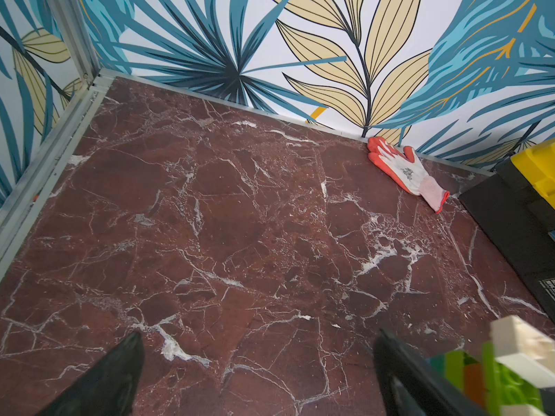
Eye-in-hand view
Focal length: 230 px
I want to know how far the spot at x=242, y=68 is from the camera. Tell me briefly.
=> Maybe 49.4 centimetres.
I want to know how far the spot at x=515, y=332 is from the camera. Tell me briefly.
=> Maybe 19.3 centimetres.
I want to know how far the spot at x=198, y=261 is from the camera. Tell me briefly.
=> Maybe 35.8 centimetres.
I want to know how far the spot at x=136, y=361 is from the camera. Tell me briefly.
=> Maybe 8.5 centimetres.
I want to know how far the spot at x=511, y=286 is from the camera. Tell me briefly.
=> Maybe 54.9 centimetres.
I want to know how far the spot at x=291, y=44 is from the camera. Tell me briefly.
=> Maybe 46.0 centimetres.
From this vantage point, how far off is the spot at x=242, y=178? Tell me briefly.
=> Roughly 45.1 centimetres.
